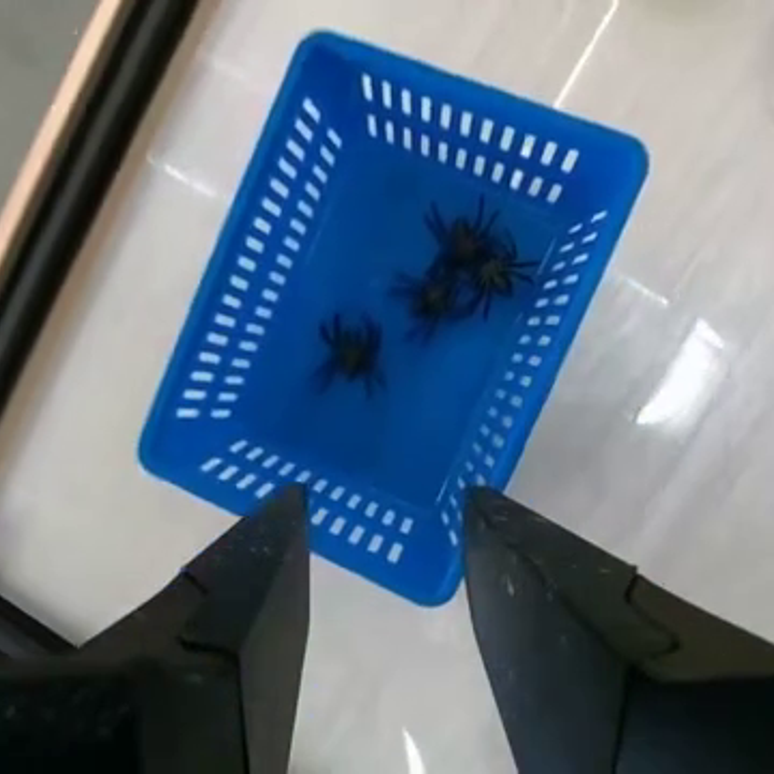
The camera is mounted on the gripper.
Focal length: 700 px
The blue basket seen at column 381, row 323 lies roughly 17 cm from the fingertips.
